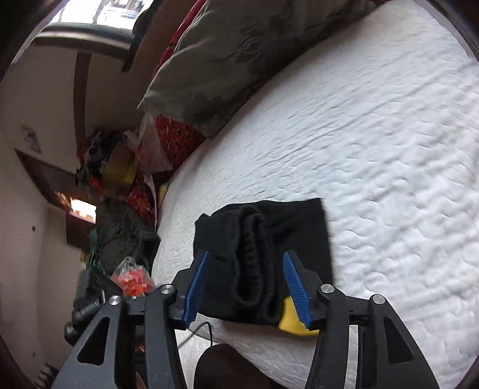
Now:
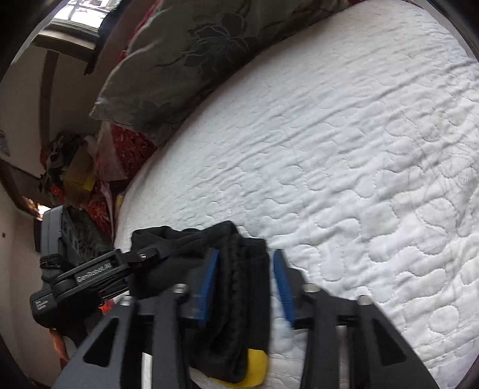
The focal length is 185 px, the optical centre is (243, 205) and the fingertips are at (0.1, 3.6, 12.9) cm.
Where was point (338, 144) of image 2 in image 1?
[385, 129]
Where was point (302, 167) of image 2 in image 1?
[361, 145]
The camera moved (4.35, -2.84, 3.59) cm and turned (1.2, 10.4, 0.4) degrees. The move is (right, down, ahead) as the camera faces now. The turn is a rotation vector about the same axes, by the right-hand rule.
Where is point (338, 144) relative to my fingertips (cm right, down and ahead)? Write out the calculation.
Match in image 1: (385, 129)
Lens distortion: too large to triangulate
Depth ≈ 12.0 cm
Right of the camera ≈ 7.1 cm
Down from the camera ≈ -4.6 cm
From the fingertips = (right, down, depth) - fingertips = (7.1, -4.6, 12.0) - (0.1, 3.6, 12.9) = (7.0, -8.2, -0.9) cm
Between the fingers? no
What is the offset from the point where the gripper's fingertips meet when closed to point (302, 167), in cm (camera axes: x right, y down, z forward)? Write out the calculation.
Match in image 1: (361, 145)
Lens distortion: too large to triangulate
Depth ≈ 13.7 cm
Right of the camera ≈ 4.6 cm
Down from the camera ≈ -3.0 cm
From the fingertips = (right, down, depth) - fingertips = (4.6, -3.0, 13.7) - (0.1, 3.6, 12.9) = (4.5, -6.6, 0.8) cm
Between the fingers? no
